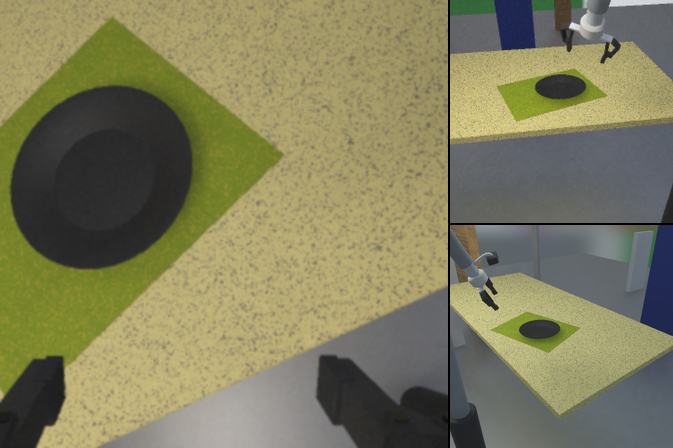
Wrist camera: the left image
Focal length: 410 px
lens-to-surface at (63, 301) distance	42 centimeters
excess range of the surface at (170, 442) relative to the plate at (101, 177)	59 centimeters
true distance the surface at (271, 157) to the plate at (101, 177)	19 centimeters
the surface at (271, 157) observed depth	44 centimeters
